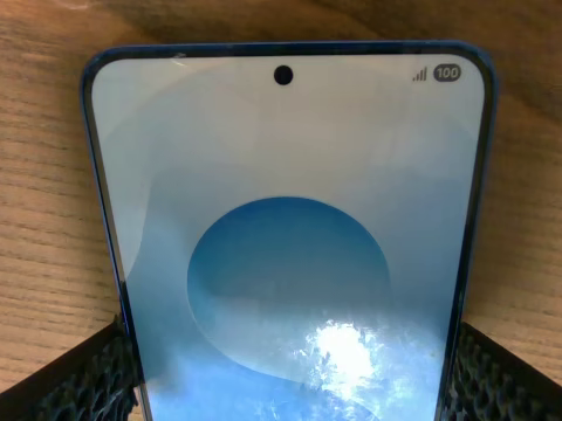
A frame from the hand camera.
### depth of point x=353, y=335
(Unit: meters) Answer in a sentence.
The distance from the camera to point x=353, y=335 is 0.086 m.

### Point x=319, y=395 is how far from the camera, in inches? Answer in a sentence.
Along the camera's viewing axis, point x=319, y=395 is 3.6 in out.

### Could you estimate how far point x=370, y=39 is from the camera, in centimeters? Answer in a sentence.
In this image, the depth of point x=370, y=39 is roughly 7.2 cm.

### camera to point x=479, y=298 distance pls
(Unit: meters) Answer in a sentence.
Point x=479, y=298 has a depth from the camera of 0.090 m.

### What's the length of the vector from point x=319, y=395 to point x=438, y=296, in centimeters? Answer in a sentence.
A straight line from point x=319, y=395 to point x=438, y=296 would be 3.8 cm long.

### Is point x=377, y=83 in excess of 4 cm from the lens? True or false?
true

